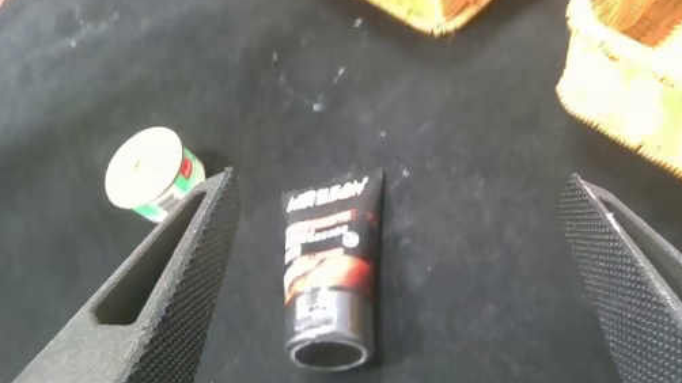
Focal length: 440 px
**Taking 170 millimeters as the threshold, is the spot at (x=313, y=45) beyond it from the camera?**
Yep.

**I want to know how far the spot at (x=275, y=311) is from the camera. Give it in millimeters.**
288 millimeters.

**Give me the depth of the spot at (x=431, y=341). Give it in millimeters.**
246 millimeters.

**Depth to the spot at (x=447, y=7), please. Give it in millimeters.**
332 millimeters.

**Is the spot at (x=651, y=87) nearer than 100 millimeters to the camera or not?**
Nope.

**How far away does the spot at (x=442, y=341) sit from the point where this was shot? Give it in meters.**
0.244 meters.

